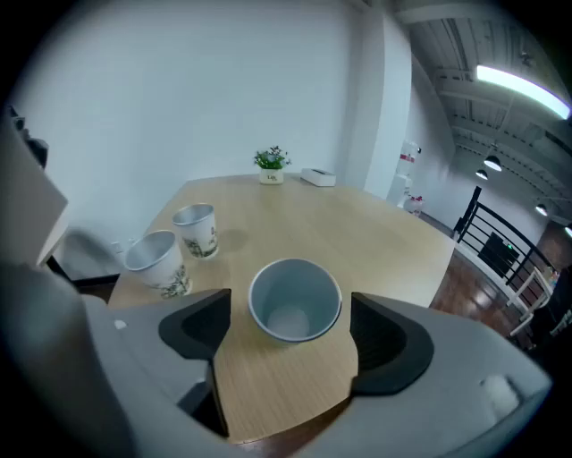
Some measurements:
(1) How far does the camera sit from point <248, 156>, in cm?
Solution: Point <248, 156> sits about 84.2 cm away.
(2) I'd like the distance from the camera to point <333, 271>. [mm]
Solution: Its depth is about 238 mm.
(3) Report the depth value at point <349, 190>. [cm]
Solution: Its depth is about 73.9 cm.
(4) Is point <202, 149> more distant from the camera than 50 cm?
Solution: yes
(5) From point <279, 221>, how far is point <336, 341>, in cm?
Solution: ~30.2 cm
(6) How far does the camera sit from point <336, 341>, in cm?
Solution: 13.8 cm, roughly.
